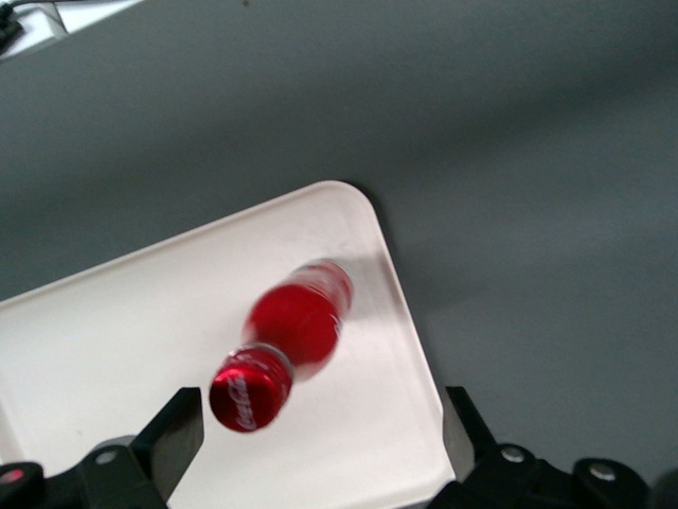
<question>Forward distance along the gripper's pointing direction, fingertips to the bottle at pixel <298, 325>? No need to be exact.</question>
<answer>5 centimetres</answer>
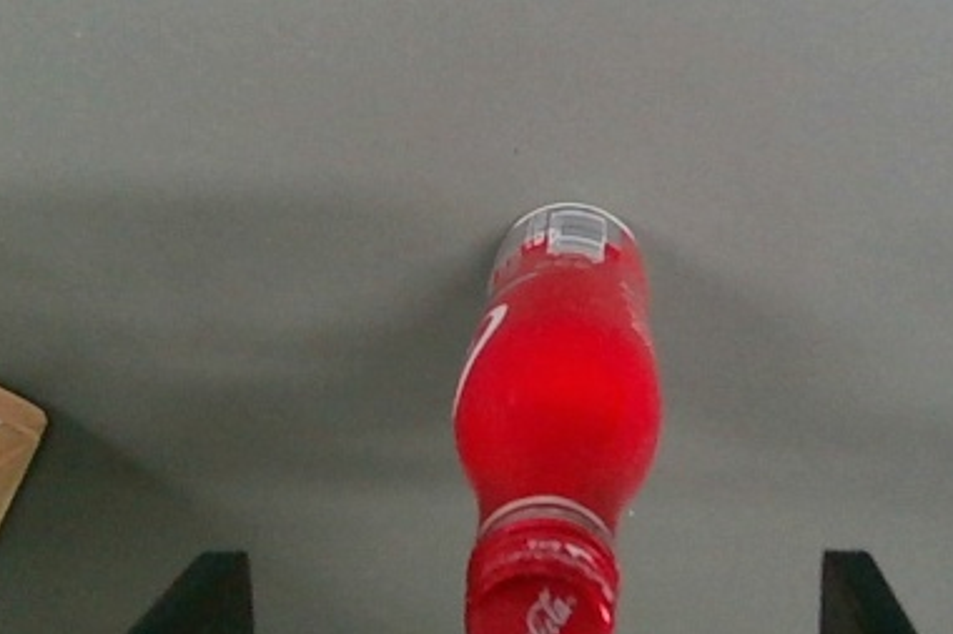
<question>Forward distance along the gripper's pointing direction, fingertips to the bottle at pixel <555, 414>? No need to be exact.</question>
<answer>5 centimetres</answer>
